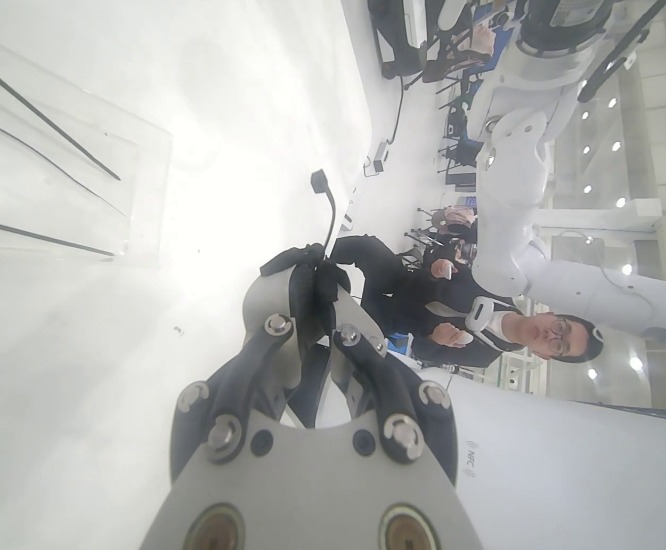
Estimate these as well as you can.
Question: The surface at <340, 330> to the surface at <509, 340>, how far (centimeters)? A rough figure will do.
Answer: 134

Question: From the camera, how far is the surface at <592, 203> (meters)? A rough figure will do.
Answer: 4.28

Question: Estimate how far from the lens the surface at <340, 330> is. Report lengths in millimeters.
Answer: 94

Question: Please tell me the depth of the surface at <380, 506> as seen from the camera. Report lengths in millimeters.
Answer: 50

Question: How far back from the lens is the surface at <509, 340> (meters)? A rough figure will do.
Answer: 1.14

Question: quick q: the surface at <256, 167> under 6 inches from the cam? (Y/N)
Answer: N.

